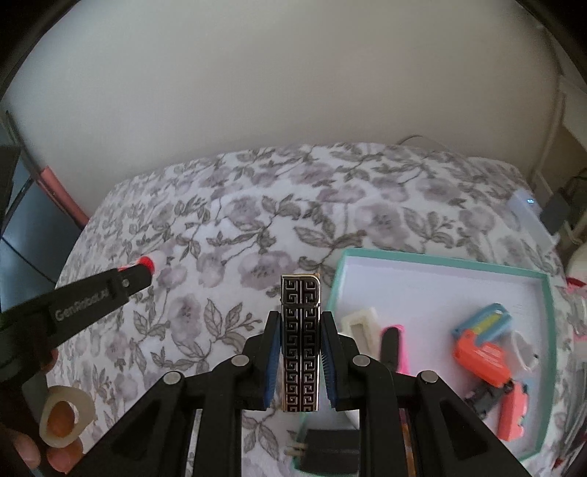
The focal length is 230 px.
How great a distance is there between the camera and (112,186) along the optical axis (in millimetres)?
700

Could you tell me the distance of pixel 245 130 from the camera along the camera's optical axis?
1.478 ft

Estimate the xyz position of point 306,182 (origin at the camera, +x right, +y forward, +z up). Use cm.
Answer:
(1.4, 35.7, 12.4)

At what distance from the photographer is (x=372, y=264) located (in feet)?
0.816

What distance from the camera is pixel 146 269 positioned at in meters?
0.147

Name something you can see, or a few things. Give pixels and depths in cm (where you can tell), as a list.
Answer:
- black-and-gold patterned lighter (301, 341): 11.3 cm
- teal-rimmed box (547, 330)
- cream clip (361, 325): 19.8 cm

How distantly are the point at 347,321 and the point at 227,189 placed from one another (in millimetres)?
327

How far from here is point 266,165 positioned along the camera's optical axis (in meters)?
0.413

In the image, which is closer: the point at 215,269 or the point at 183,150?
the point at 215,269

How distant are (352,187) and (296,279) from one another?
258mm

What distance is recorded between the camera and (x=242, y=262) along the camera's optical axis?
0.302m

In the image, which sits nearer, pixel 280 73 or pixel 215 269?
pixel 215 269

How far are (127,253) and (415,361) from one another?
0.534 m

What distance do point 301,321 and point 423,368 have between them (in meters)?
0.161

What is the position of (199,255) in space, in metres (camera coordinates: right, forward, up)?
(-0.151, 0.326, 0.004)

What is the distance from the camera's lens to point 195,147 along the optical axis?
509 millimetres

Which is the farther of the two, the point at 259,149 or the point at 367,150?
the point at 259,149

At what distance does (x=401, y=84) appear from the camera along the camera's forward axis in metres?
0.292
